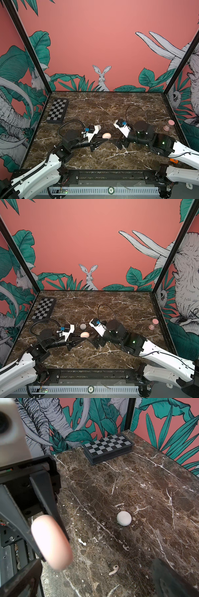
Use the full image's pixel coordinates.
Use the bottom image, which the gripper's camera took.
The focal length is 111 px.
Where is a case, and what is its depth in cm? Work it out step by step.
Position in the image: (52, 542)
Edge pixels: (38, 516), (66, 567)
Size in pixels = √((66 − 38)² + (567 − 516)²) = 58 px
Real size ≈ 4.8 cm
Distance from the camera = focal length × real size ÷ size in pixels = 111 × 4.8 ÷ 58 = 9.2 cm
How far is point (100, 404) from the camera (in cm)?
60.2
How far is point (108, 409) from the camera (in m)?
0.641
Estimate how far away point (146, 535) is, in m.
0.363
